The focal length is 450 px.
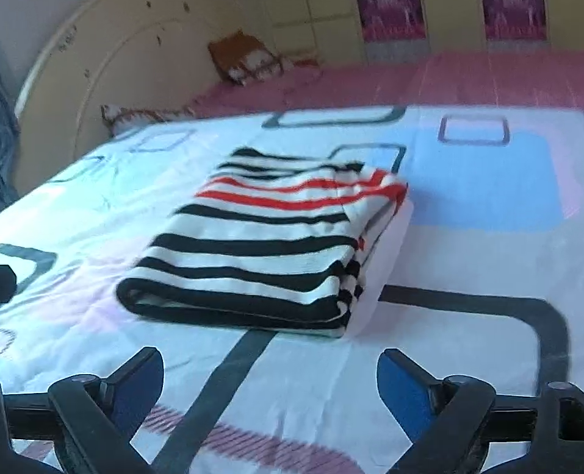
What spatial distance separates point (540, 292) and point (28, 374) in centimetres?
45.6

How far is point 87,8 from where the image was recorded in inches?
51.81

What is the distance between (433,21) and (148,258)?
256.7 cm

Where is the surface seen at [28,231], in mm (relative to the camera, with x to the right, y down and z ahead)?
(-402, -11, 613)

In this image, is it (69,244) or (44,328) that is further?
(69,244)

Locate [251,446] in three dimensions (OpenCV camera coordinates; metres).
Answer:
(-0.025, 0.135, 0.271)

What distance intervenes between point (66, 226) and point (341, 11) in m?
2.453

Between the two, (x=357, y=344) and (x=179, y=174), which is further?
(x=179, y=174)

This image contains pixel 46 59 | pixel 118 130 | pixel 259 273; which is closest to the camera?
pixel 259 273

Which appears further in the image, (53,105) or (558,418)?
(53,105)

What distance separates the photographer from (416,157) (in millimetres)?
581

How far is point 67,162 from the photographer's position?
4.316ft

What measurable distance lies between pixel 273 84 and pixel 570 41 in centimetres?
182.4

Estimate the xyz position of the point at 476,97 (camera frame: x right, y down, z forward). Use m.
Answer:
(0.622, -0.469, 1.392)

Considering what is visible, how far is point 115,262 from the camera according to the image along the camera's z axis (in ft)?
1.614

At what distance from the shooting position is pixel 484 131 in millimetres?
617

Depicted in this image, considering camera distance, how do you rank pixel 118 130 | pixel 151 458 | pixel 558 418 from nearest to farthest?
pixel 558 418, pixel 151 458, pixel 118 130

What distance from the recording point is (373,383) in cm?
29.8

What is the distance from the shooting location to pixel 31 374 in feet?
1.165

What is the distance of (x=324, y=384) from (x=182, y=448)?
0.109 meters

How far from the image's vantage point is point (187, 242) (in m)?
0.421

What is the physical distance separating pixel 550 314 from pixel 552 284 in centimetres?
3.7

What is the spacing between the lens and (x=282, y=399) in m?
0.302
